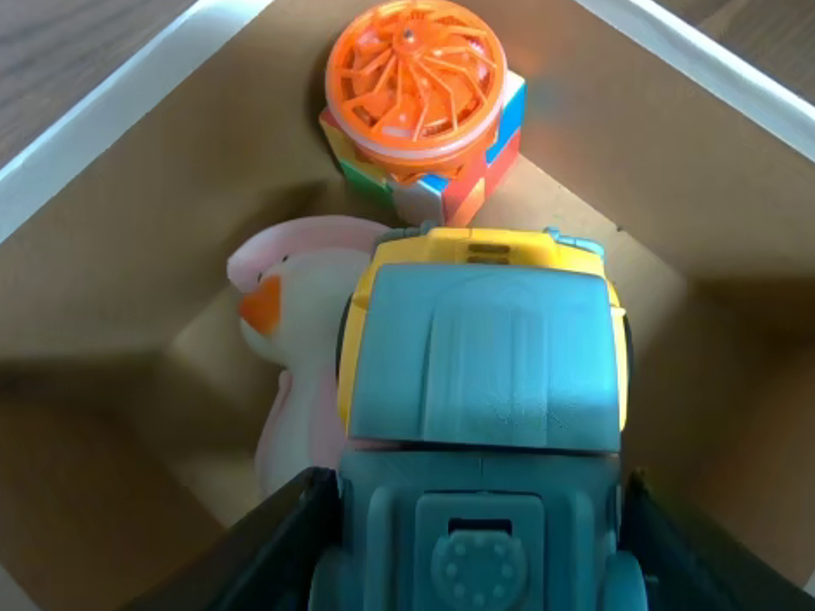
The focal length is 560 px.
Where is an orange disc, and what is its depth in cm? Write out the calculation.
Pixel: (417, 64)
Edge pixels: (358, 147), (481, 23)
Apparent span = sqrt((481 - 358)**2 + (147 - 23)**2) = 175 px
True span ~ 4.9 cm
Depth = focal length * true span / apparent span = 560 * 4.9 / 175 = 15.7 cm
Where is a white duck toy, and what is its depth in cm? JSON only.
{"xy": [298, 265], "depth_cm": 16.0}
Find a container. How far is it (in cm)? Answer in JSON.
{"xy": [808, 274], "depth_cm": 15.8}
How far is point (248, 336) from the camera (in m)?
0.169
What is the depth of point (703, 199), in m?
0.166
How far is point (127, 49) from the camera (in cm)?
24.9
